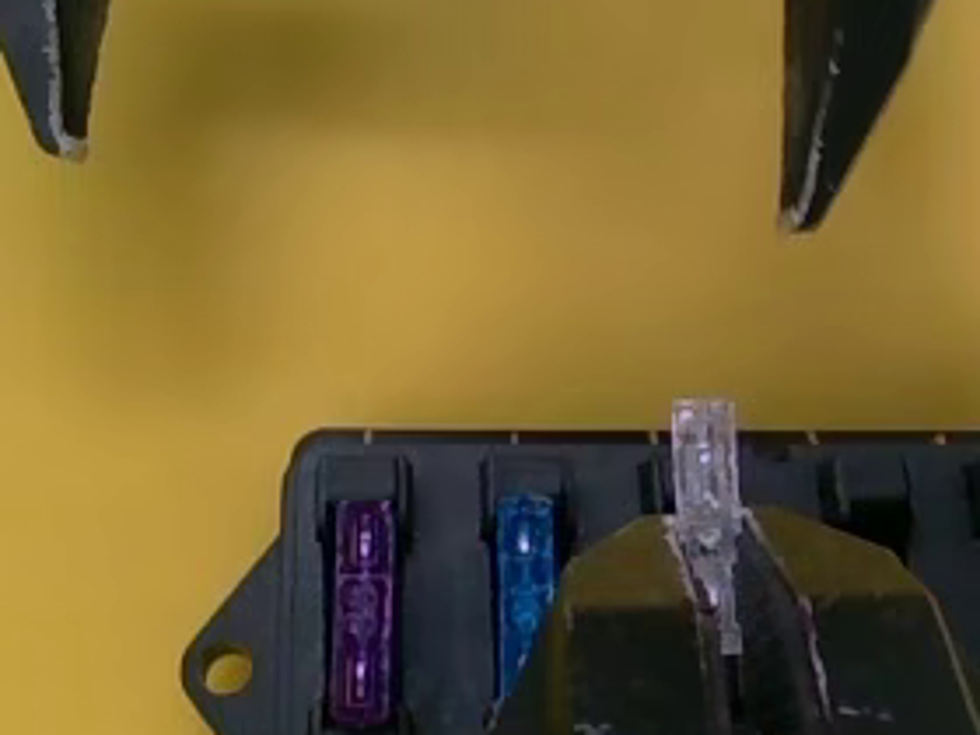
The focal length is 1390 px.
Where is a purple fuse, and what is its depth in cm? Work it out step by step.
Pixel: (358, 691)
Endpoints: (360, 502), (360, 729)
Span in pixels = 729 - 502 = 227 px
Actual span ≈ 2.2 cm
Distance from the camera = focal length * actual span / span in pixels = 1390 * 2.2 / 227 = 13.5 cm
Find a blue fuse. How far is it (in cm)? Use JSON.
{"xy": [523, 516], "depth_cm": 13.5}
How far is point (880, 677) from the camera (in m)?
0.071
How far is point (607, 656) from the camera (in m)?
0.073
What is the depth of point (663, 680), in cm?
7.1
